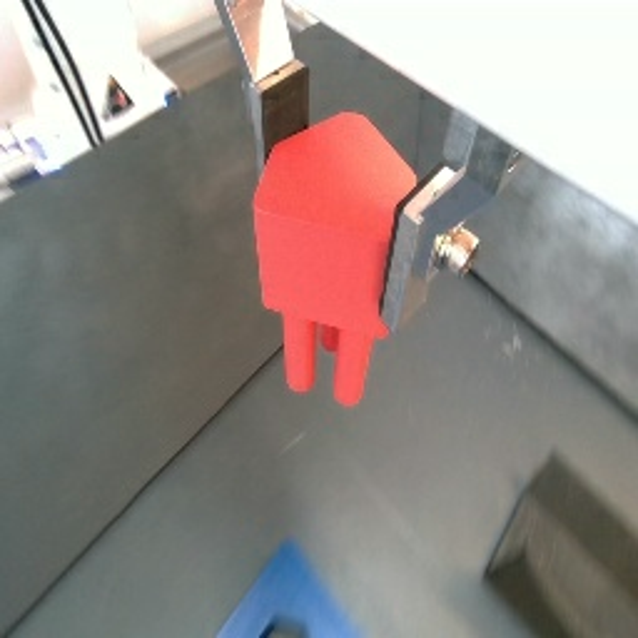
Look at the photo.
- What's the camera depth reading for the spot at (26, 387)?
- 29.1 centimeters
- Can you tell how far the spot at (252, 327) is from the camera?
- 40.0 centimeters
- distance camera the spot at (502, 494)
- 36.9 centimeters
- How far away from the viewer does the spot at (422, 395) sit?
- 41.3 centimeters
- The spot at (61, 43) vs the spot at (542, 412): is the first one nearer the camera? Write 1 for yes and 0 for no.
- 1
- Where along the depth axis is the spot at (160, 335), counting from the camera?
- 34.7 centimeters
